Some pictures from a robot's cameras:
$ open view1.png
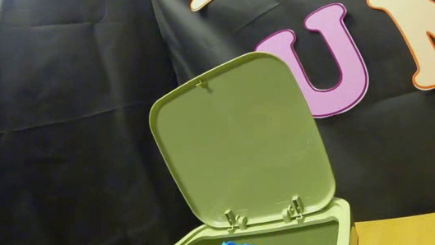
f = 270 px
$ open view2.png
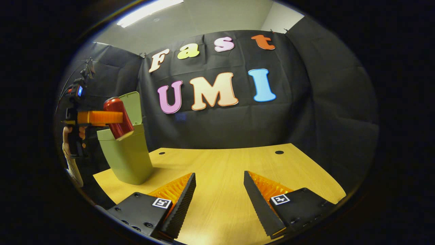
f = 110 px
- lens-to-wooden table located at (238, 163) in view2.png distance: 0.550 m.
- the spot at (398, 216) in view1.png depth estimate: 0.590 m.
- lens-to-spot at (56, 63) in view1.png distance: 0.784 m.
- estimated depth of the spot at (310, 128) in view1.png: 0.234 m.
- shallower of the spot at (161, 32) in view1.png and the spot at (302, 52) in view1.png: The spot at (302, 52) in view1.png.
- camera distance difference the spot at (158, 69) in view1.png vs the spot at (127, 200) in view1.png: 0.208 m.
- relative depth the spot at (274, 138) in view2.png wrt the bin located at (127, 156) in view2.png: 0.428 m.
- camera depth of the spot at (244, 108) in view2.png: 0.760 m.
